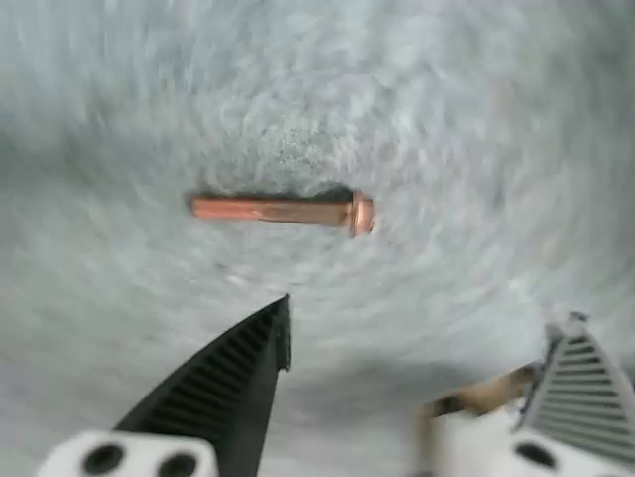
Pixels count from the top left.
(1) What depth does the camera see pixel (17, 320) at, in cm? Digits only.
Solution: 21.5
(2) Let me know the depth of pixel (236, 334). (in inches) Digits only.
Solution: 4.4
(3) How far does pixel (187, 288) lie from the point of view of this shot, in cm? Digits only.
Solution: 20.8
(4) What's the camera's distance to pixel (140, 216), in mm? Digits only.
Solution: 189
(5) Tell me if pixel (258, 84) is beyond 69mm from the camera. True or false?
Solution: true
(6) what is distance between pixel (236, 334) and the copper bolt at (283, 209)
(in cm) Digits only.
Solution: 8.0
